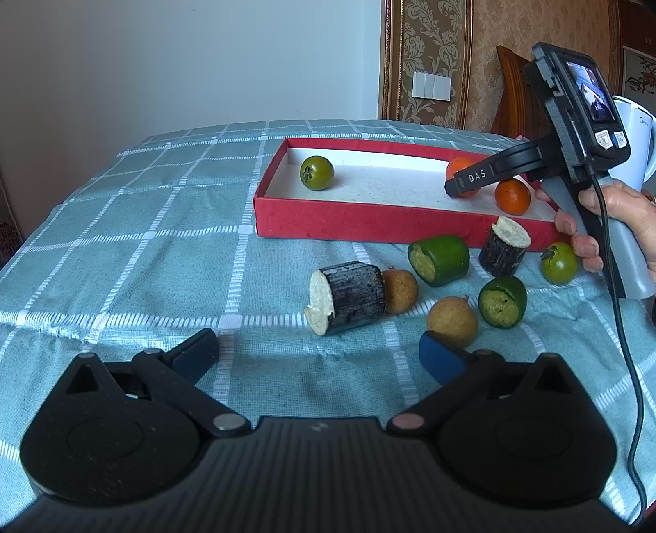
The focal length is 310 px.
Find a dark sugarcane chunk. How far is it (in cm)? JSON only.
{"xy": [347, 293], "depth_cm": 14.8}
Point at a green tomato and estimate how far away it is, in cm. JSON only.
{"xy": [317, 173], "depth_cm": 28.8}
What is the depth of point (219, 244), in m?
0.23
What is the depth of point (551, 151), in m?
0.17
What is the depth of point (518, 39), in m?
0.92
